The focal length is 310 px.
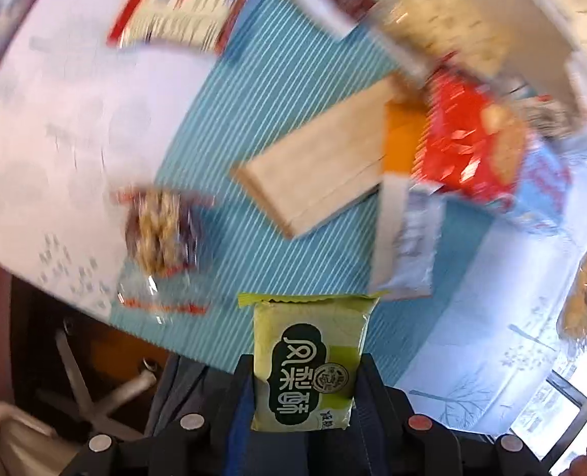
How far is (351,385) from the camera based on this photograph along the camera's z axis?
0.104 meters

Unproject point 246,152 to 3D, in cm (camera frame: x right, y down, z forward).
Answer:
(-2.8, -5.2, 18.2)

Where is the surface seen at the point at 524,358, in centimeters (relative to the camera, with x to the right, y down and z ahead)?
(24.5, 11.6, 24.5)

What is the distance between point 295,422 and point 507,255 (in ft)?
0.722

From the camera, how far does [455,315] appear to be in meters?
0.220

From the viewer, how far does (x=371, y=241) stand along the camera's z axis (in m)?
0.200

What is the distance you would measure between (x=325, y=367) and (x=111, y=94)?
201mm

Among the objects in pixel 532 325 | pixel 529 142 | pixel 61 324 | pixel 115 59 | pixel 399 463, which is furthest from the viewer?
pixel 61 324

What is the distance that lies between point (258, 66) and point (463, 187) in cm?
13.7

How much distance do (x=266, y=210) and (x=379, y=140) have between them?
0.259 feet

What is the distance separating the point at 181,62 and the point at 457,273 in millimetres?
242

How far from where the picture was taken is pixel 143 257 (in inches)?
6.44

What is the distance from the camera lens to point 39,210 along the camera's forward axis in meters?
0.168

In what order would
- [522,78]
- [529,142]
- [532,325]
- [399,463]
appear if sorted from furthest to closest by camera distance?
[532,325]
[522,78]
[529,142]
[399,463]

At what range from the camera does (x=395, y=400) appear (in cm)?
8.1

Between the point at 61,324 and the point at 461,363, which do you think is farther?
the point at 61,324

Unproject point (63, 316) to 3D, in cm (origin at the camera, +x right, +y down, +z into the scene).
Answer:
(-82.0, 24.2, 86.6)

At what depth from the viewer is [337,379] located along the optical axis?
0.103m

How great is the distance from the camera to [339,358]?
101mm

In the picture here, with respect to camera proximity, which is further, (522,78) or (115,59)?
(522,78)

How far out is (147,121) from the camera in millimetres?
171

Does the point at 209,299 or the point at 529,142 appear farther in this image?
the point at 209,299

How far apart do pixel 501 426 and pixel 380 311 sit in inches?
10.26
